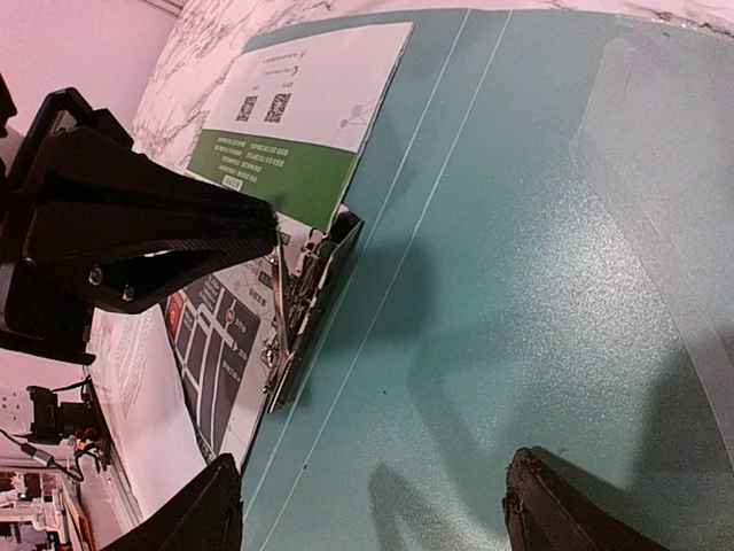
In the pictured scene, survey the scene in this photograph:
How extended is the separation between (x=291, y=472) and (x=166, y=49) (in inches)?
28.63

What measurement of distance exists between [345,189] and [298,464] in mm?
125

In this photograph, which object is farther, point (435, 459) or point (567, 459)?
point (435, 459)

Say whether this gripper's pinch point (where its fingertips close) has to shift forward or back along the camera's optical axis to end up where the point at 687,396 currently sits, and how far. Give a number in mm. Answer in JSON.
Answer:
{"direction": "back", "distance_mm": 19}

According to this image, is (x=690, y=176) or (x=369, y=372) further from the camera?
(x=369, y=372)

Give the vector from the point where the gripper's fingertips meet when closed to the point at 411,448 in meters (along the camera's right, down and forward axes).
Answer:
(0.013, 0.008, 0.033)

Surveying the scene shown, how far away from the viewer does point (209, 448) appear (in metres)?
0.214

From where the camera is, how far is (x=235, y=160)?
0.246 metres

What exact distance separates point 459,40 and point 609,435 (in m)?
0.155

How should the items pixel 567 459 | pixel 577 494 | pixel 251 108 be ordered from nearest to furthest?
pixel 577 494
pixel 567 459
pixel 251 108

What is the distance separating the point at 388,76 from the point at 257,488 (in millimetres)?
215

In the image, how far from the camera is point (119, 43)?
0.569 meters

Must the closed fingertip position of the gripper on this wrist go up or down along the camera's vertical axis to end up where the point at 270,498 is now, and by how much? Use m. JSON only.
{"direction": "down", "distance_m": 0.060}

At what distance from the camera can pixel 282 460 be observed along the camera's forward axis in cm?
16.8

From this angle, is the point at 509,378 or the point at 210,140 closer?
the point at 509,378

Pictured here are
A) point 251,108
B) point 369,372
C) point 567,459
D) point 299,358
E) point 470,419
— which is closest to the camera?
point 567,459

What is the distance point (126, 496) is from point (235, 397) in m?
0.359

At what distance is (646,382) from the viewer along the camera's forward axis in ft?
0.270

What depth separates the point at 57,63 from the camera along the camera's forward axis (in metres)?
0.492

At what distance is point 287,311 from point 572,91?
0.471ft

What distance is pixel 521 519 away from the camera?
0.264 ft

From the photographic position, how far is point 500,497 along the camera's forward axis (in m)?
0.102

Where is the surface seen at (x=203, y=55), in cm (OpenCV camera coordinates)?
(-19.3, -25.4, 38.1)

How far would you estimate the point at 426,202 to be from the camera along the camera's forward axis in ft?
0.460

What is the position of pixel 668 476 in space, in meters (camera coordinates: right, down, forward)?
(0.078, 0.053, 0.072)

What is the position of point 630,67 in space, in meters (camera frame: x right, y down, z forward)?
(0.084, -0.067, 0.094)

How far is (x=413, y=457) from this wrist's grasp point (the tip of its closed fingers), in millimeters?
36
